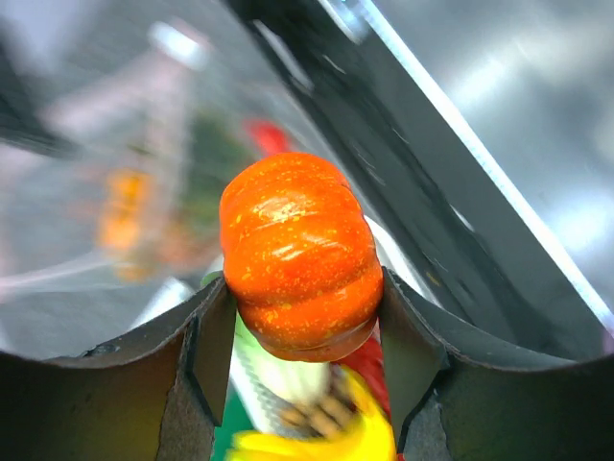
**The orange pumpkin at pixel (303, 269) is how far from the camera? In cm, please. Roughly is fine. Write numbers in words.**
eleven centimetres

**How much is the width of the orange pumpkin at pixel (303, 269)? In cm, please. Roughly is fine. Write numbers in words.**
five centimetres

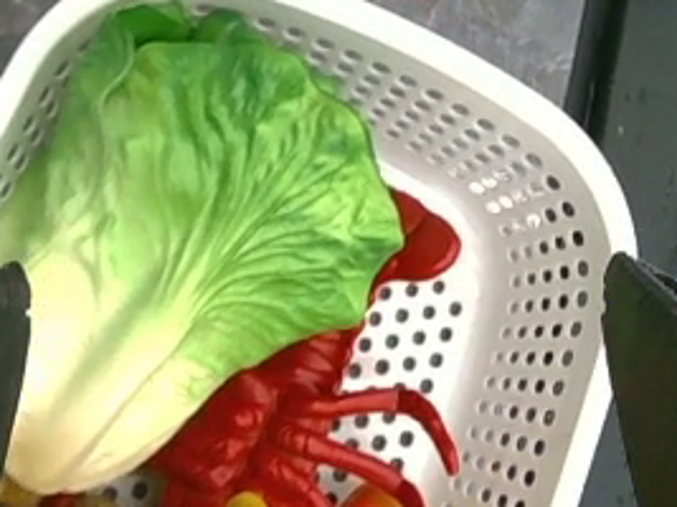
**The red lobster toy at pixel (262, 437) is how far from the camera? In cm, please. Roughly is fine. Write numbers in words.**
thirty-eight centimetres

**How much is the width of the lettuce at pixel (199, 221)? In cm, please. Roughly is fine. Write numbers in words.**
eleven centimetres

